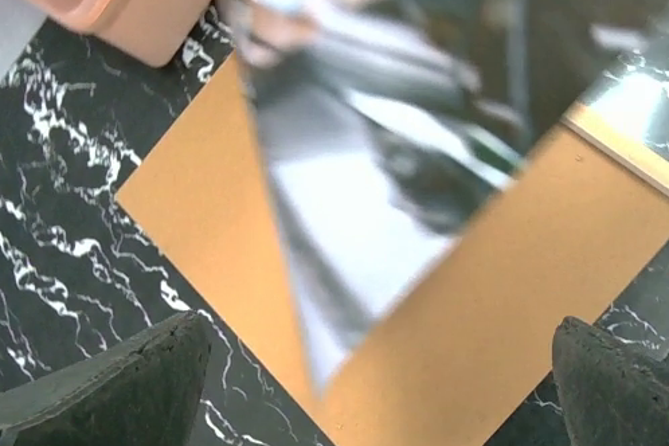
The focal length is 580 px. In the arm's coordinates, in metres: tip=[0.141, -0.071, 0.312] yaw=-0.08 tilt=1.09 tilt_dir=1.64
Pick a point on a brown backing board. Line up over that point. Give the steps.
Brown backing board: at (500, 372)
Where the gripper would land: (495, 355)
Error right in the picture ≈ 0.003 m
Error up in the picture ≈ -0.013 m
Picture right, in the arm's axes = (cos(yaw), sin(yaw)) = (cos(-0.08), sin(-0.08)) = (0.997, -0.080)
Picture up, in the arm's axes = (-sin(yaw), cos(yaw)) = (0.080, 0.997)
Move = error right · picture right + error up · picture up = 0.003 · (0.997, -0.080) + (-0.013) · (0.080, 0.997) = (0.002, -0.013) m
Target = tip + move = (0.141, -0.071) + (0.002, -0.013) = (0.143, -0.084) m
Length of the move = √(0.002² + (-0.013)²) = 0.013 m
Lined up already (within 0.02 m)? 0.013 < 0.02, so yes
